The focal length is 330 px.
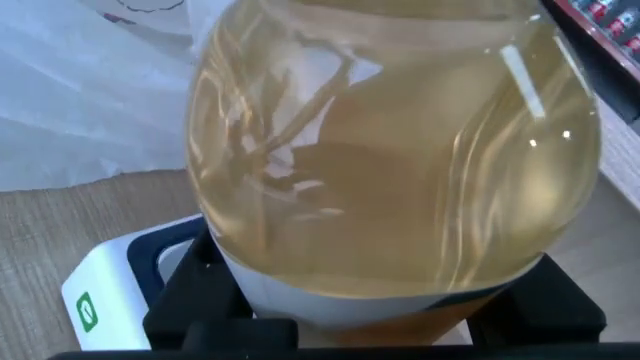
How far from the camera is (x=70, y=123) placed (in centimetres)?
21.7

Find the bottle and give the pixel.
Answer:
(395, 149)

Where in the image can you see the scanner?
[125, 290]
